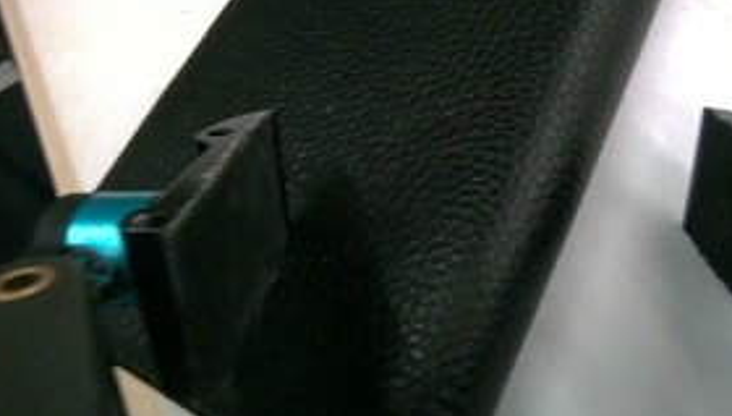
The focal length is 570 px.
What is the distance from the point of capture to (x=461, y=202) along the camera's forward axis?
0.293 feet

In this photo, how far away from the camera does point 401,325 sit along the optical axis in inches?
3.42

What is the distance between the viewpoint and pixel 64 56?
180 millimetres

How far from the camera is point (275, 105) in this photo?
0.113 m

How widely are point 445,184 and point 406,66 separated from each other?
26 millimetres

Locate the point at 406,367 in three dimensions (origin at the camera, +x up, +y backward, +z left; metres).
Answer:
(-0.023, -0.085, -0.006)

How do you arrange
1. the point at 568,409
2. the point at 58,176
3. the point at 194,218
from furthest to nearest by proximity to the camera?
1. the point at 58,176
2. the point at 568,409
3. the point at 194,218

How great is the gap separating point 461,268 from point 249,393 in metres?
0.039

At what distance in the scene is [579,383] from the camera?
3.63 inches

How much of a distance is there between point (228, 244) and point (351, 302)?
0.023 m

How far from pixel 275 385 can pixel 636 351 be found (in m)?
0.059

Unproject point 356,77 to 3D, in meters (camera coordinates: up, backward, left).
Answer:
(0.025, -0.107, 0.001)

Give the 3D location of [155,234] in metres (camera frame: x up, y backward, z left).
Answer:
(-0.003, -0.065, 0.022)

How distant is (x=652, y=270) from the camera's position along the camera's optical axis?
95 millimetres

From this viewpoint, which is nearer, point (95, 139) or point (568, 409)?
point (568, 409)

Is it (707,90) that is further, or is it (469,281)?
(707,90)

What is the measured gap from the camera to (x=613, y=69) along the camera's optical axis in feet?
0.306

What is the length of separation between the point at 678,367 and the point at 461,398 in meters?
0.038

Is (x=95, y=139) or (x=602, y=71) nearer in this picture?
(x=602, y=71)

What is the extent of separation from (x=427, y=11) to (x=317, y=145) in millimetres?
33

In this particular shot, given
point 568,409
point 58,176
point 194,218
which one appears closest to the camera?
point 194,218

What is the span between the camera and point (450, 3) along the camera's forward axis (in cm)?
10.6

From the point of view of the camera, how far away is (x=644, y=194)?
101 mm
